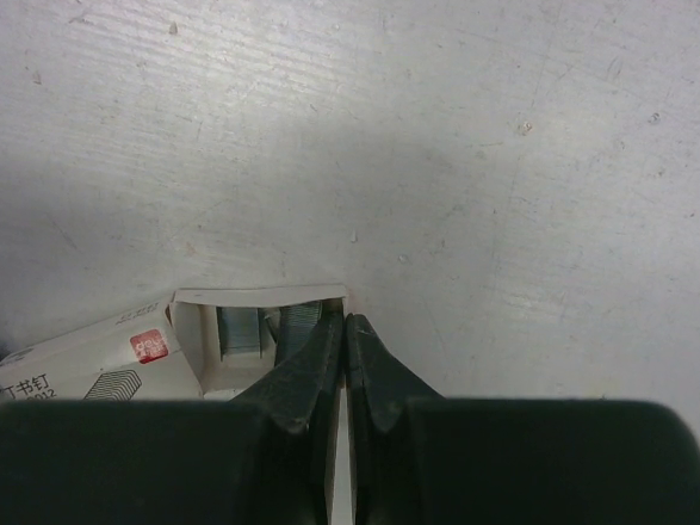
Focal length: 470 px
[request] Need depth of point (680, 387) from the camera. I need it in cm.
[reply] Close to 17.4 cm.
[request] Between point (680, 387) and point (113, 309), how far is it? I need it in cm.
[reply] Around 20.3 cm, point to point.
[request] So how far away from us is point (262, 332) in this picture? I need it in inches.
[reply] Close to 6.0 in.
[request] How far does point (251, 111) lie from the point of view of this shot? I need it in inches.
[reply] Roughly 5.3 in from the viewpoint.
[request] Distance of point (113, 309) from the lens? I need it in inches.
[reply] 5.8 in.
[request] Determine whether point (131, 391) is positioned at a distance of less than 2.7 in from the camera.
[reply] No
